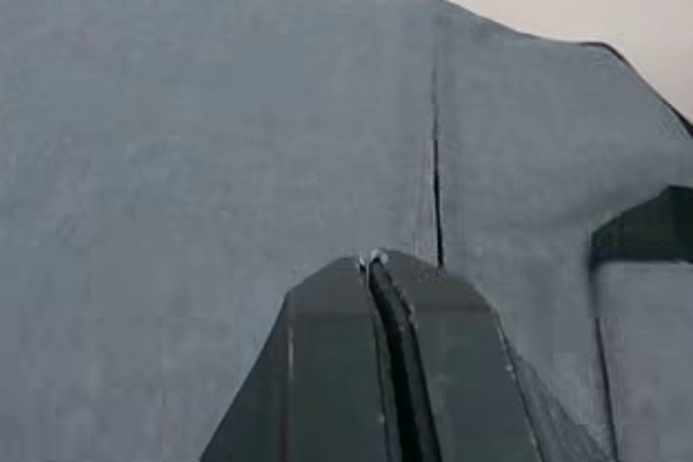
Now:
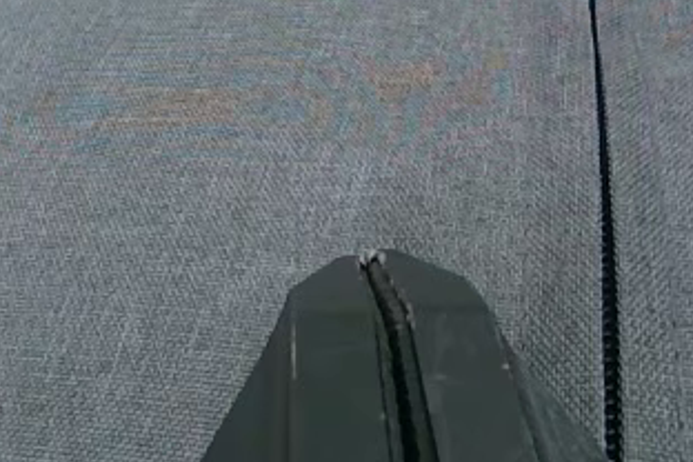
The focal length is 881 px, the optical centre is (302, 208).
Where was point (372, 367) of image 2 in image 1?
on the gripper
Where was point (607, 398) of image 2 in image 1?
hidden
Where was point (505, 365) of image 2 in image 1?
on the gripper
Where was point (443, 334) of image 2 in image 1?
on the gripper
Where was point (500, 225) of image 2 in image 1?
hidden
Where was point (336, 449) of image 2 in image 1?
on the gripper
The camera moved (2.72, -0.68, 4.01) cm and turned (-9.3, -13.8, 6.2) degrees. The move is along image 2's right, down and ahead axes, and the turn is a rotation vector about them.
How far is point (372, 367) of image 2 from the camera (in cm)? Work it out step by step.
Same point in image 1: it moves with the camera, so can't triangulate
Depth ≈ 7.0 cm
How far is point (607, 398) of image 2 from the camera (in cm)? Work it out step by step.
Same point in image 1: hidden, so can't triangulate
Depth ≈ 9.2 cm
